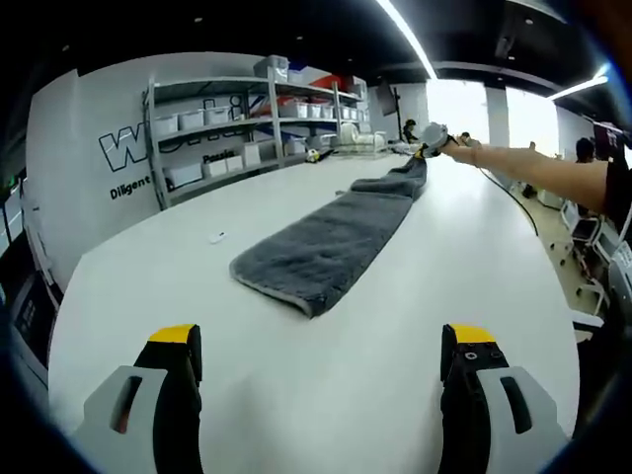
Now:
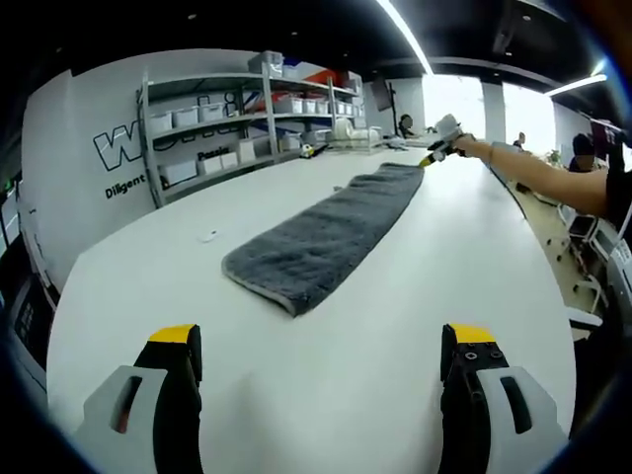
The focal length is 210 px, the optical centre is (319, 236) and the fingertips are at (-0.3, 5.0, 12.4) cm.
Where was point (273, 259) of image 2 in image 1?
[283, 261]
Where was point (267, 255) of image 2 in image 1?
[277, 258]
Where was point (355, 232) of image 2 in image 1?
[362, 235]
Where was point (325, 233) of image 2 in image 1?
[332, 236]
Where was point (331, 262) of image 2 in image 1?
[342, 263]
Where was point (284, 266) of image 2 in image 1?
[295, 268]
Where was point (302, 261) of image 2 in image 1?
[313, 263]
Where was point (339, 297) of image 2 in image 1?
[350, 299]
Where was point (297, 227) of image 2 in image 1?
[304, 230]
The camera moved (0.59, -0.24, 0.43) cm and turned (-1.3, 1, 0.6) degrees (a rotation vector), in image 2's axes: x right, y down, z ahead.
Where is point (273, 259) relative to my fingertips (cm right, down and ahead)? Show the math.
Same point in image 1: (283, 261)
Lens distortion: small
With the camera's turn undone = (283, 261) rotated by (1.3, -1, -0.6) degrees = (280, 257)
Disparity in x = 280 - 273 = 7 px, too small to triangulate
Estimated depth ≈ 26.3 cm
Right of the camera ≈ -6.0 cm
Down from the camera ≈ 2.8 cm
From the fingertips = (right, down, depth) - fingertips = (-6.0, 2.8, 26.3) - (-0.3, 5.0, 12.4) = (-5.7, -2.2, 13.9) cm
Between the fingers? no
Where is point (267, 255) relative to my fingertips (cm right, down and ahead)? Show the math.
Same point in image 1: (277, 258)
Lens distortion: small
With the camera's turn undone = (277, 258) rotated by (1.3, -1, -0.6) degrees = (273, 254)
Disparity in x = 273 - 267 = 6 px, too small to triangulate
Estimated depth ≈ 27.0 cm
Right of the camera = (x - centre x) * depth / focal length = (267 - 319) * 27.0 / 210 = -6.7 cm
Down from the camera = (y - centre y) * depth / focal length = (255 - 236) * 27.0 / 210 = 2.4 cm
From the fingertips = (right, down, depth) - fingertips = (-6.7, 2.4, 27.0) - (-0.3, 5.0, 12.4) = (-6.4, -2.6, 14.6) cm
Between the fingers? no
